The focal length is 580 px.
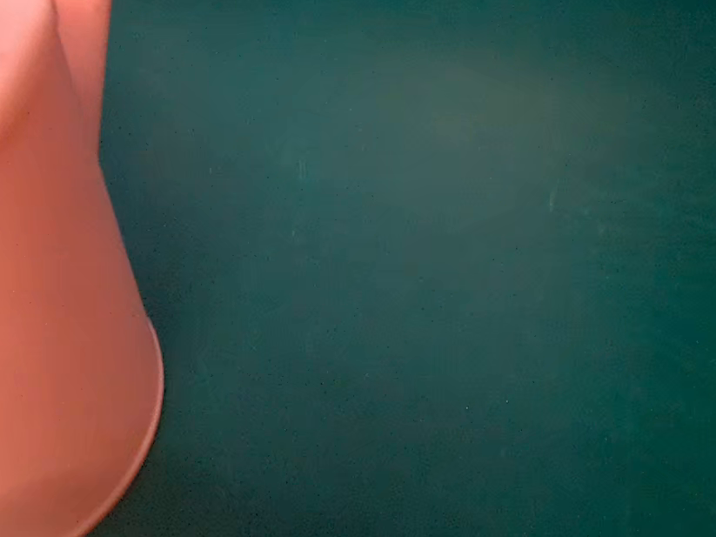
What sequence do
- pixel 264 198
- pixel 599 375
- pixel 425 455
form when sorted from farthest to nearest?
pixel 264 198
pixel 599 375
pixel 425 455

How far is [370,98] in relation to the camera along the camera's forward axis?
258mm

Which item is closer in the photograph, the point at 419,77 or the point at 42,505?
the point at 42,505

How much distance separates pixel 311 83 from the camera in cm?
26.0

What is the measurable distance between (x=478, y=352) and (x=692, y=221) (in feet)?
0.342

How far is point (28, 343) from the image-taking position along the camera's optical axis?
0.094m

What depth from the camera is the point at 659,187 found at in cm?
24.5

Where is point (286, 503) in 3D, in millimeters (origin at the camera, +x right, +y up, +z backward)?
(-21, -60, -161)

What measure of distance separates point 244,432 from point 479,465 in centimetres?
6.7

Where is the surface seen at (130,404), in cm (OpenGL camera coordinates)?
(-5.9, -3.2, -14.3)

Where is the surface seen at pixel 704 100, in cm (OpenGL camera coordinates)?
(15.0, 7.0, -27.8)

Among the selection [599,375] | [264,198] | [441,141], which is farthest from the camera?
[441,141]

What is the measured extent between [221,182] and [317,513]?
119 millimetres

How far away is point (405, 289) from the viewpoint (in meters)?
0.204

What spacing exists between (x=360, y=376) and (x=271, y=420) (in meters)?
0.031

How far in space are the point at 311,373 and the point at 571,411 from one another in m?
0.079

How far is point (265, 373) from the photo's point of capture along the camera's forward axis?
0.181m

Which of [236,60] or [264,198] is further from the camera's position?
[236,60]

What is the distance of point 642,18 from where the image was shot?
31.2 centimetres

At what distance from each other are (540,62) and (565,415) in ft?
0.542

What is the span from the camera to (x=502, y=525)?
0.545ft

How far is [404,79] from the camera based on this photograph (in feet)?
0.879
